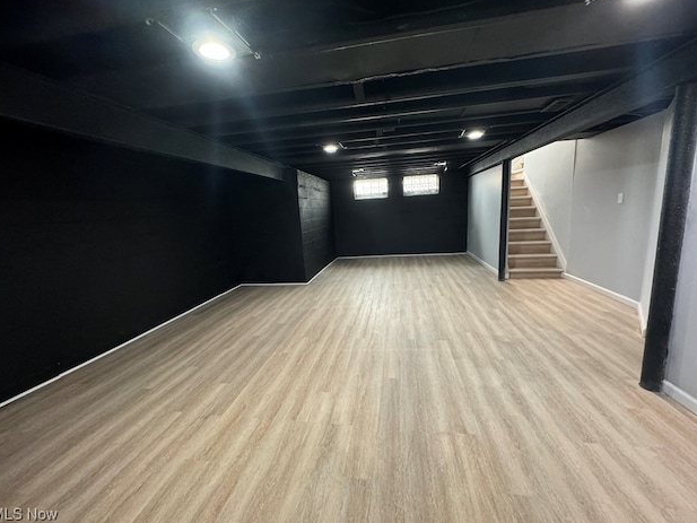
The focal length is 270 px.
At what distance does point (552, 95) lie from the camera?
2174mm

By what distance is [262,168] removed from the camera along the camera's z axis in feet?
13.5

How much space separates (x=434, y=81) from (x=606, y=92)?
1.42 m

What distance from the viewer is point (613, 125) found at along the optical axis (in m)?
3.47

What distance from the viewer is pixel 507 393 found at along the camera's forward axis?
1930 millimetres

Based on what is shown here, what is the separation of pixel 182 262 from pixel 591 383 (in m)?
4.68

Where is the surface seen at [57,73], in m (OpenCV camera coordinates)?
(-1.69, -1.09, 1.58)

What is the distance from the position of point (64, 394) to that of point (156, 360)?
621 mm

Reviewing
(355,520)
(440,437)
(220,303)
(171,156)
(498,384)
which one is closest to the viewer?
(355,520)

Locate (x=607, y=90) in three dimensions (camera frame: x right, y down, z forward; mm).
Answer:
(2034, -1343, 2132)

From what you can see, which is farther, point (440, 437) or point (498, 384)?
point (498, 384)

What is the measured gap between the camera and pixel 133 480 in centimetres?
143

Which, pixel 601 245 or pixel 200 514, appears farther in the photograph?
pixel 601 245

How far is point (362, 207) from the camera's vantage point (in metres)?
7.70

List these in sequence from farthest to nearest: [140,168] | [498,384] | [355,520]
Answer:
[140,168] → [498,384] → [355,520]

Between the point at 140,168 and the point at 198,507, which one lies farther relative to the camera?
the point at 140,168

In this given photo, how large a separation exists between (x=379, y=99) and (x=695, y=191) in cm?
206

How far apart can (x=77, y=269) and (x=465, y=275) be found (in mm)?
5545

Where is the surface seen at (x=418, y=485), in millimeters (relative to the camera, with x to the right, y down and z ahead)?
(336, 1070, 1323)

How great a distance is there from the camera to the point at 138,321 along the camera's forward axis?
323 centimetres

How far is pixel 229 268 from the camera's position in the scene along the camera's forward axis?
519 cm

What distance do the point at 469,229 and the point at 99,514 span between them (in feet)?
25.2

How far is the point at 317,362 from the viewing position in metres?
2.48
